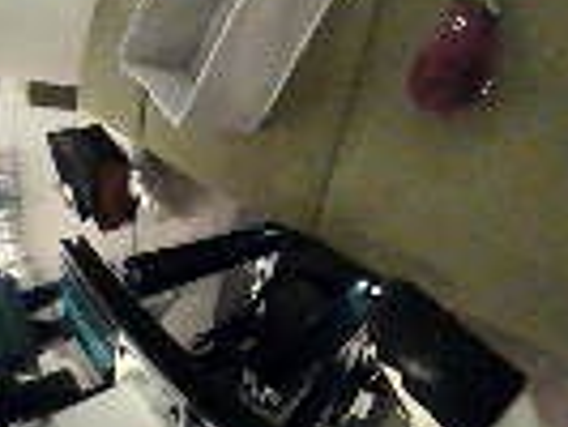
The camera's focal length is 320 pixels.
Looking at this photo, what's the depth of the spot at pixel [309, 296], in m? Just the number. 0.67
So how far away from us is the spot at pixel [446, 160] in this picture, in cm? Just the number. 38
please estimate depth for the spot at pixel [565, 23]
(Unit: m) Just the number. 0.25
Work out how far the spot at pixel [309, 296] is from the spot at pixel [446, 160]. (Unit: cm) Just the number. 41
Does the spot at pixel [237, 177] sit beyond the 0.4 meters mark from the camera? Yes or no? Yes.
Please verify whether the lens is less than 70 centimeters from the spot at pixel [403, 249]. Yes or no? Yes.
